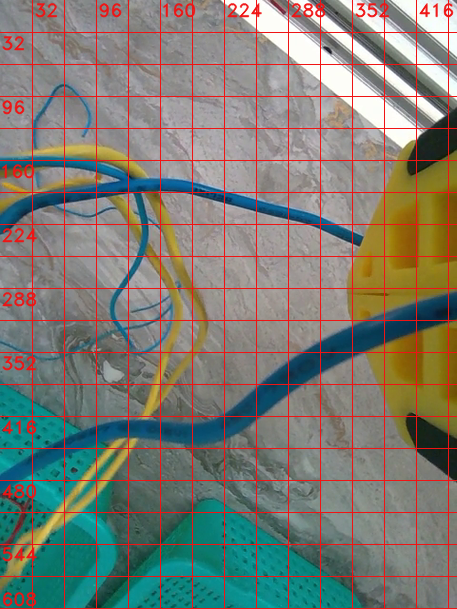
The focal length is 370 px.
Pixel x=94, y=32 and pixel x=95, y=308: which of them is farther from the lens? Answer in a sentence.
The more distant is pixel x=95, y=308.
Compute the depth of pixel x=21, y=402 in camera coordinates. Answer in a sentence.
Its depth is about 342 mm.
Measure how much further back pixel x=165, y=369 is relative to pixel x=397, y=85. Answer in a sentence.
Pixel x=165, y=369 sits 70 mm further back.
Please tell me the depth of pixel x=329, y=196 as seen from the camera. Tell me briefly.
278 mm or so.
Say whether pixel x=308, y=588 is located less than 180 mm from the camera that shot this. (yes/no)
No
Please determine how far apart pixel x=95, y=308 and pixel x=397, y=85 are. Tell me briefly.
Approximately 289 mm.
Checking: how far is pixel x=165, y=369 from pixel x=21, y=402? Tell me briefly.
About 141 mm apart.
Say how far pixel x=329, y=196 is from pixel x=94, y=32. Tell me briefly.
Roughly 206 mm in a straight line.
